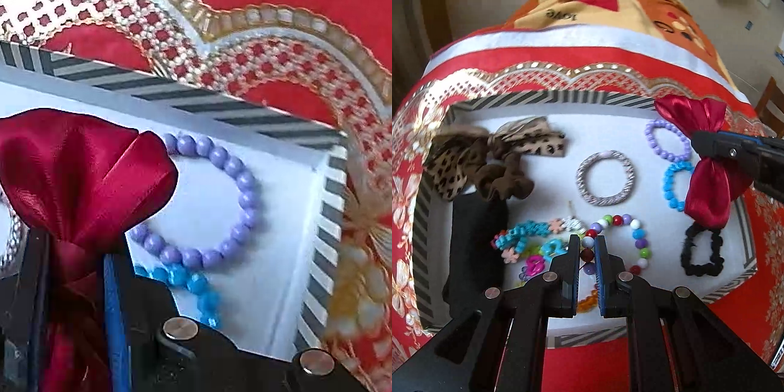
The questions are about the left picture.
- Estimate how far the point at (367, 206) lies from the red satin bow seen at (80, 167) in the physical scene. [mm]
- 168 millimeters
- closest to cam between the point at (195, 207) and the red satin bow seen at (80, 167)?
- the red satin bow seen at (80, 167)
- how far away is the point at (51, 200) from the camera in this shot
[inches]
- 4.2 inches
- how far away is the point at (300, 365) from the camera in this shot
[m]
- 0.078 meters
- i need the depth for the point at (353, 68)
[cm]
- 22.7 centimeters
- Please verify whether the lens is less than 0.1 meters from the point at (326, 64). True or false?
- false
